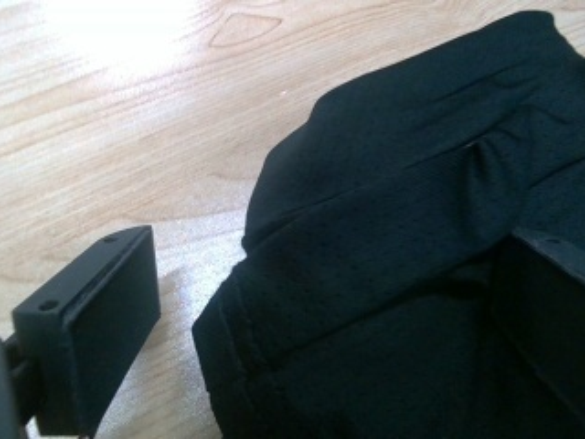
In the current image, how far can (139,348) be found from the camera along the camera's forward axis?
3.75 inches

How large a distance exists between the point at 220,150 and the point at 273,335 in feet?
0.252

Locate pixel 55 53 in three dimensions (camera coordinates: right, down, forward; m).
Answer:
(-0.085, -0.060, 0.141)

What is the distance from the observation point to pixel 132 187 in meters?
0.122

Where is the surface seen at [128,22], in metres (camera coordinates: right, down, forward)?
(-0.063, -0.075, 0.151)

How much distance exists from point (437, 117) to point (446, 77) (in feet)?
0.044

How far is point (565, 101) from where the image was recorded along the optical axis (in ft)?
0.324

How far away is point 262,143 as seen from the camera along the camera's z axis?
0.437 ft

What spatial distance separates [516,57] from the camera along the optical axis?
10.2cm

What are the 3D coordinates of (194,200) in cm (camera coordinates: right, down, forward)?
(-3.0, -0.6, 12.2)

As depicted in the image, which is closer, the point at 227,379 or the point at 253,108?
the point at 227,379

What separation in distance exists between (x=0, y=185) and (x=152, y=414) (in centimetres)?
8.2

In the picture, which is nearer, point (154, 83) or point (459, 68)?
point (459, 68)

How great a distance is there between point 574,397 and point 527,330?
1.4 centimetres

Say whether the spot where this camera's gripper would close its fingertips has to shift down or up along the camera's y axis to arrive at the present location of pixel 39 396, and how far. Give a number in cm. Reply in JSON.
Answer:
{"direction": "down", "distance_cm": 2.0}

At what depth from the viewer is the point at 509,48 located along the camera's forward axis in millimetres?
103

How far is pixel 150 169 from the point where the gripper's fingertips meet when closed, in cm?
6.0

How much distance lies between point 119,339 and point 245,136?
0.079 meters

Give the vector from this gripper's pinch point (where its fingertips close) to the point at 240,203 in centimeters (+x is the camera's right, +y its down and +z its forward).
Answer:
(-2.5, -1.2, 1.0)

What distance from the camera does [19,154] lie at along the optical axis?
123mm

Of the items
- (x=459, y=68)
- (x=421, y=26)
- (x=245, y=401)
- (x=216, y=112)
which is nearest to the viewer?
(x=245, y=401)

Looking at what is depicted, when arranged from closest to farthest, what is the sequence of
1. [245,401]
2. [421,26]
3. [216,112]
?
1. [245,401]
2. [216,112]
3. [421,26]

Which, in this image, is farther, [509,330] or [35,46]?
[35,46]

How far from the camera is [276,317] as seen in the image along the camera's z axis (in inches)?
2.80

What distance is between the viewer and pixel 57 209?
0.117 meters

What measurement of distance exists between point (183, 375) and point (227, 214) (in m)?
0.047

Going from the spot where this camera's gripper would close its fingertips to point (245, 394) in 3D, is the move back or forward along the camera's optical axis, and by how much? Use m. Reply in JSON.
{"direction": "back", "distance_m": 0.045}
